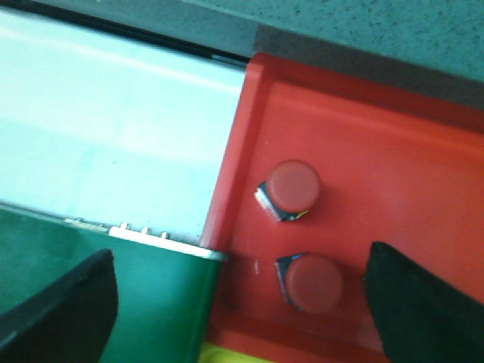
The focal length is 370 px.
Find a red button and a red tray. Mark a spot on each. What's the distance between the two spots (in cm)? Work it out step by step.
Red button: at (293, 181), depth ≈ 25.2 cm
Red tray: at (401, 170), depth ≈ 33.6 cm
Offset in the image plane ≈ 10.9 cm
Depth offset = 33.6 − 25.2 = 8.4 cm
Total distance = √(offset in the image plane² + depth offset²) = √(10.9² + 8.4²) = 13.8 cm
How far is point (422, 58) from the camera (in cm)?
25.6
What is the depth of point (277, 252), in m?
0.315
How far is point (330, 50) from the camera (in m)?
0.266
